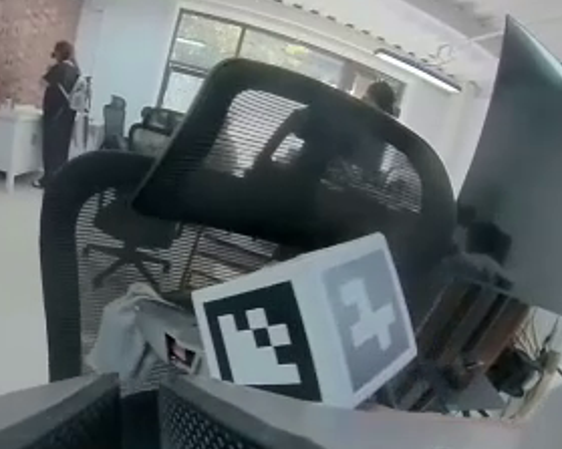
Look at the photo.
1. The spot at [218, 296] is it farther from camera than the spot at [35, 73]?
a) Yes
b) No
b) No
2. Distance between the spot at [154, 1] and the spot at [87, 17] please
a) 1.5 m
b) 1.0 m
b) 1.0 m
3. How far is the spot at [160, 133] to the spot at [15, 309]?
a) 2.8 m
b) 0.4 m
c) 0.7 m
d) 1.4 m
d) 1.4 m
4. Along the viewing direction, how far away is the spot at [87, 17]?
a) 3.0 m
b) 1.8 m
a) 3.0 m
